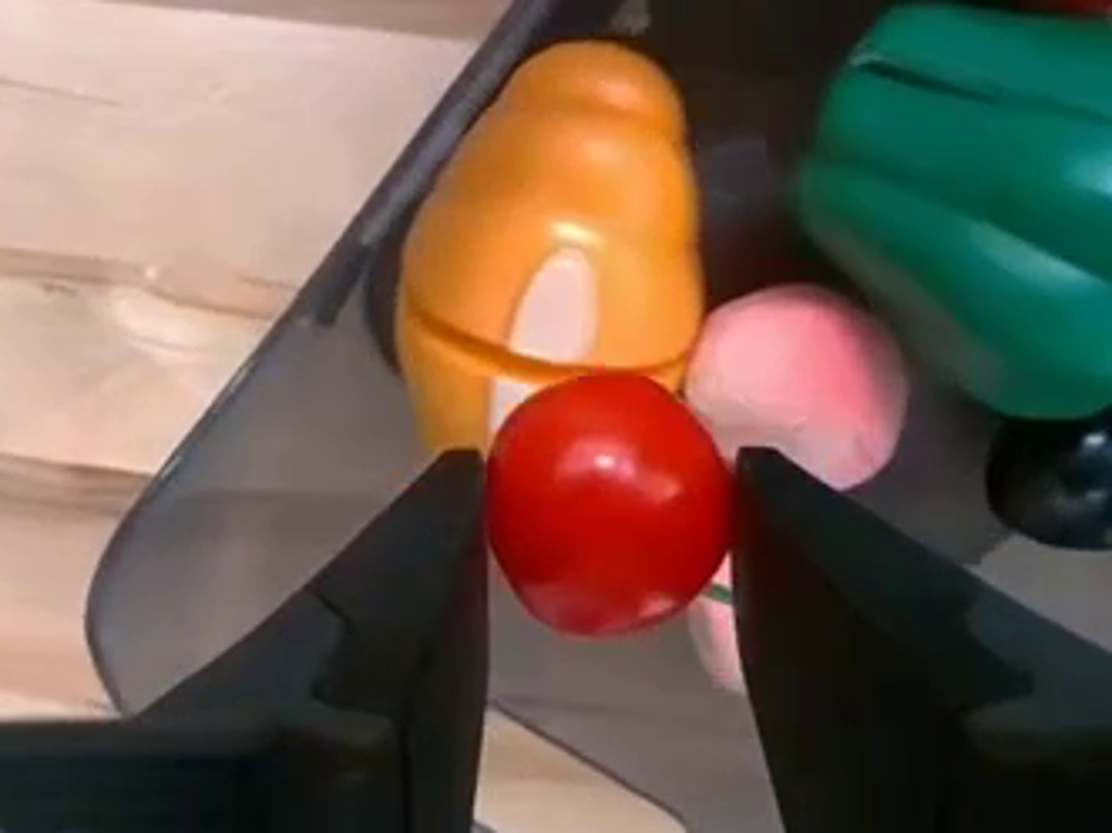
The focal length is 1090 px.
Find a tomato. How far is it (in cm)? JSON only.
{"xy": [613, 488], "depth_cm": 9.6}
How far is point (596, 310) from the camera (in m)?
0.143
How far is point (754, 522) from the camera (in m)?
0.091
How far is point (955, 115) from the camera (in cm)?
12.8
